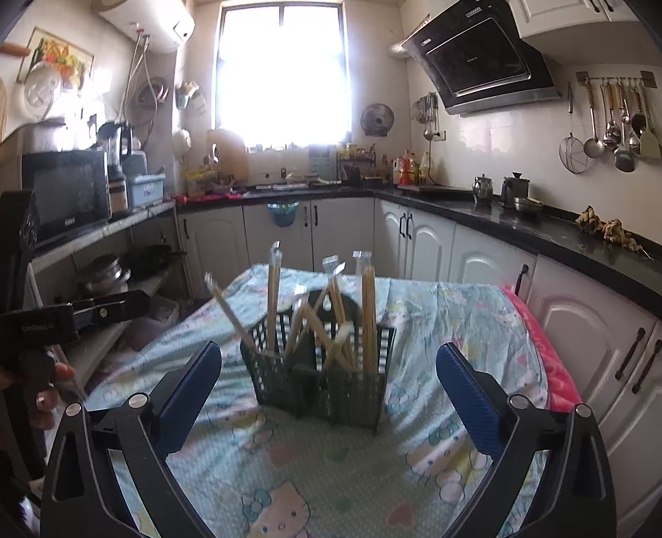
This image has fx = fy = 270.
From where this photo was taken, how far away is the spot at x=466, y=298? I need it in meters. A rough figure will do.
0.59
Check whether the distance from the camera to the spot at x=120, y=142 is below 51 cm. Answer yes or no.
no
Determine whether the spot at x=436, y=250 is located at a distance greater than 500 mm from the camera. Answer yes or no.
yes
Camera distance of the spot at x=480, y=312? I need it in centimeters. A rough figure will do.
52
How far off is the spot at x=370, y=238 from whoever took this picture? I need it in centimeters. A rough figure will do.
172
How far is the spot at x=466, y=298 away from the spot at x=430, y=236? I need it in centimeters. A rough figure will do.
55
